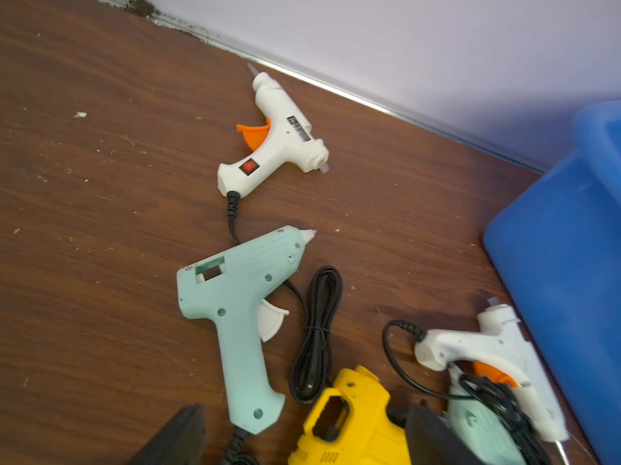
1. The yellow glue gun at (349,431) closer than 0.07 m to the fingertips?
No.
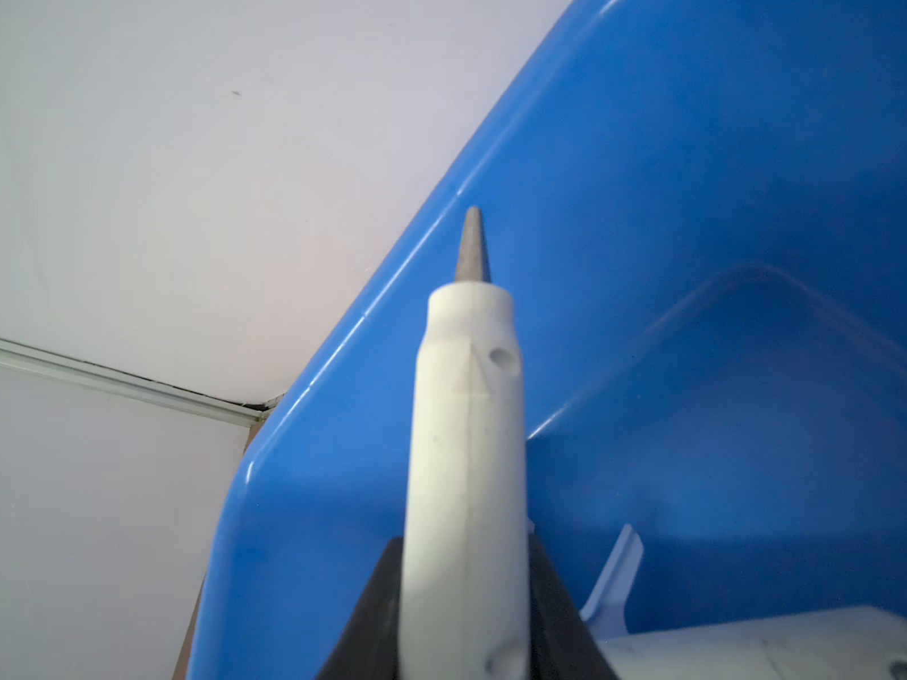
2. The white glue gun at (463,447) closer than 0.02 m to the fingertips?
No.
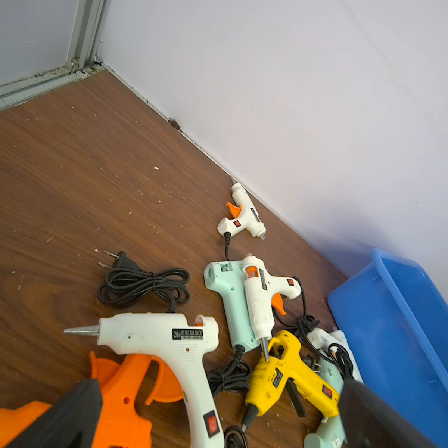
3. The orange trigger at (167,384) closer than 0.09 m to the fingertips?
No.
